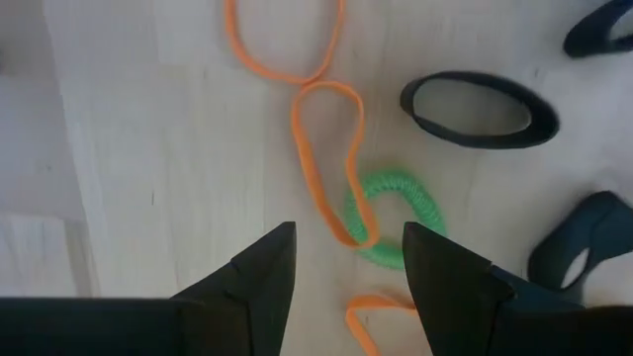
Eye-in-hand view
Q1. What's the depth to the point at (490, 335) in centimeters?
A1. 6.1

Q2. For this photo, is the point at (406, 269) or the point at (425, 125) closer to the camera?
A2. point at (406, 269)

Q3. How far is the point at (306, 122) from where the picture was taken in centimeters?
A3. 13.9

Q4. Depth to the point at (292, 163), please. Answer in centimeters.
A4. 14.6

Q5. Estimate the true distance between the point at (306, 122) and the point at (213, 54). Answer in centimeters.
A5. 4.7

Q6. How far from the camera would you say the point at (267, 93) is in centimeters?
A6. 13.6

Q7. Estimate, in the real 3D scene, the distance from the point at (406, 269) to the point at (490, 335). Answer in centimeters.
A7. 4.1

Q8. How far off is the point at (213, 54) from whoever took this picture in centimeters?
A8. 13.3

